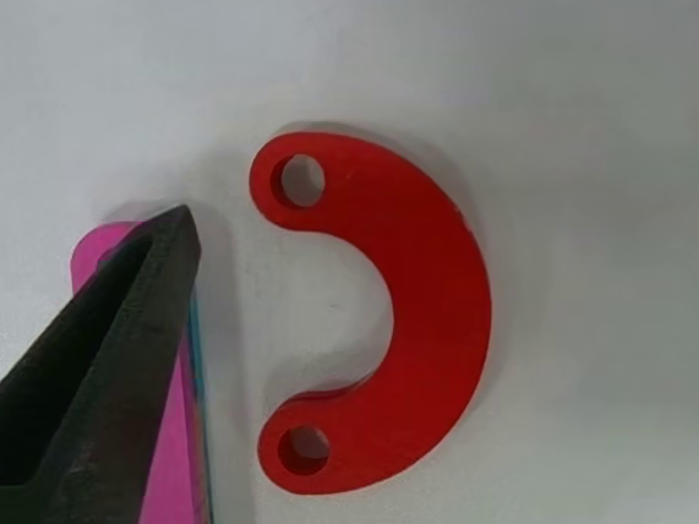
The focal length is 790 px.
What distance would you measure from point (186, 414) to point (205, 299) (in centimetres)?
2.2

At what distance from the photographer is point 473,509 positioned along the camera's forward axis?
6.09 inches

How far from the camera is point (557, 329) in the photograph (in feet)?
0.49

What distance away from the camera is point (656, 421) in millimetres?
147

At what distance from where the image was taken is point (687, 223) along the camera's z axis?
0.14 meters

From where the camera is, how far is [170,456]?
0.498 ft

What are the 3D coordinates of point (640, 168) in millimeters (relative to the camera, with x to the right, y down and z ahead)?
(55, -18, 143)

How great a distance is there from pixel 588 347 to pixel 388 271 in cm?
4.1

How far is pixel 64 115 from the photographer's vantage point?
0.523 ft

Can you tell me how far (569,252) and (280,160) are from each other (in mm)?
57

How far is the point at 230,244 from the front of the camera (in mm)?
157

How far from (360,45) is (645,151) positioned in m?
0.06

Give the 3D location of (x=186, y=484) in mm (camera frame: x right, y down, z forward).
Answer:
(-30, 42, 152)

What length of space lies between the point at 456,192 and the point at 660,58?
4.5 centimetres

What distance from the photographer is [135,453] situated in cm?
10.0

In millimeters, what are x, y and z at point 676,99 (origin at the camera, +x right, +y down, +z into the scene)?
(61, -30, 141)

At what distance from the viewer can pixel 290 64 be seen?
152 millimetres
